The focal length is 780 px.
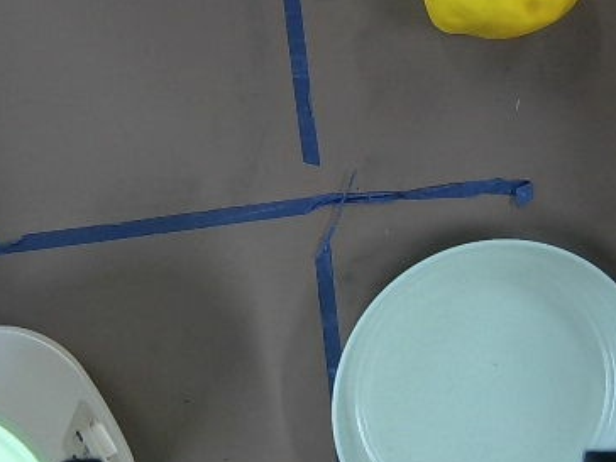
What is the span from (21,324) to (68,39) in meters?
0.17

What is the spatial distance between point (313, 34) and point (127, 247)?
0.17 metres

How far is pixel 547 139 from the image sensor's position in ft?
1.59

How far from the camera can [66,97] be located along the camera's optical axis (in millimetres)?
447

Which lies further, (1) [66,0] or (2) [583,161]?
(2) [583,161]

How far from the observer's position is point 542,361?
498 mm

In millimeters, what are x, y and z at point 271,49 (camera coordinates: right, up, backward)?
(-21, 107, -456)

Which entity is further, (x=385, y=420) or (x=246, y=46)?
(x=385, y=420)

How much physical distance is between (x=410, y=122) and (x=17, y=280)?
0.25 meters

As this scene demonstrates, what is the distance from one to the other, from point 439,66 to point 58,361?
0.28 metres

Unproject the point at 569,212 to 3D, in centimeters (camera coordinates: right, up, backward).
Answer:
(16.3, 1.2, -49.2)

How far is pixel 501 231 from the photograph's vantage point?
489 mm

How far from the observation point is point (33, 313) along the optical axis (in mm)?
464

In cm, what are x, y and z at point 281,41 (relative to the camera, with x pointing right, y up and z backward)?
(-1.5, 11.2, -45.6)

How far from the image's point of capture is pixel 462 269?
475 millimetres

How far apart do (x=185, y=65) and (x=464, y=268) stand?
20.5 centimetres

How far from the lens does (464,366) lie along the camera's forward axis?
492 millimetres

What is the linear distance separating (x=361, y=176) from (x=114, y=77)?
158 mm

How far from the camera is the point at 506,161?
0.48 m

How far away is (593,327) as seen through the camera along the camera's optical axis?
19.43 inches

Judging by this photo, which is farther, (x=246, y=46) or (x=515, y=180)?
(x=515, y=180)
